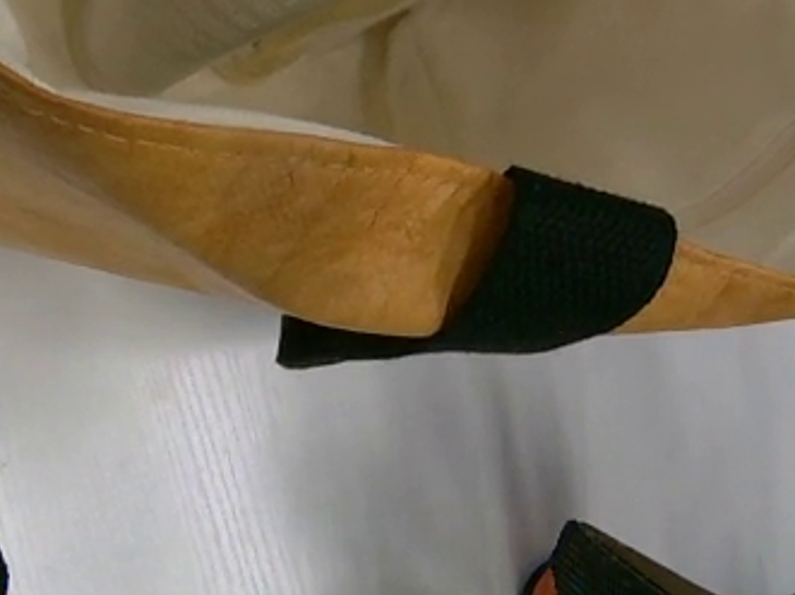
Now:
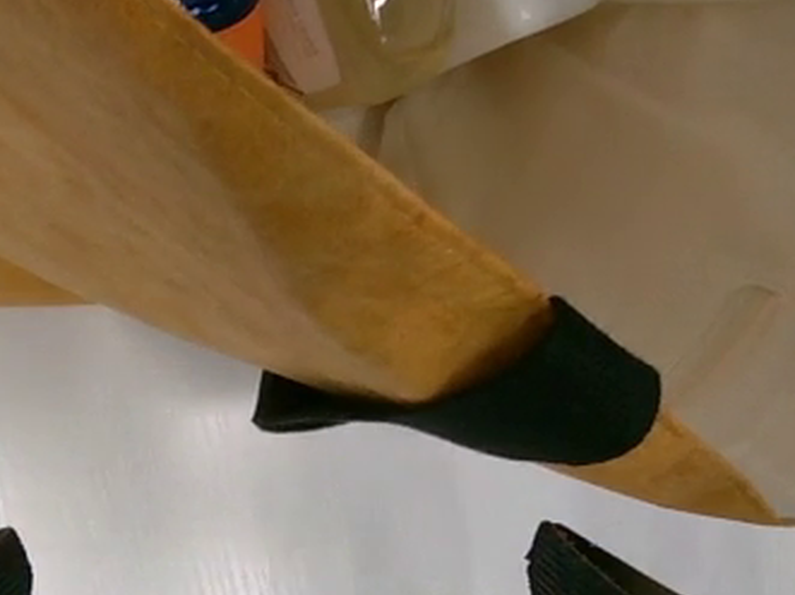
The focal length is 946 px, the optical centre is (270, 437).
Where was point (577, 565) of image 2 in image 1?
on the gripper
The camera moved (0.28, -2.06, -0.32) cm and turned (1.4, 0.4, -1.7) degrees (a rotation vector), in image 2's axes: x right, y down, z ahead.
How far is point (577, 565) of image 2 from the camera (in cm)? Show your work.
Match in image 1: it moves with the camera, so can't triangulate
Estimated depth ~ 12.5 cm
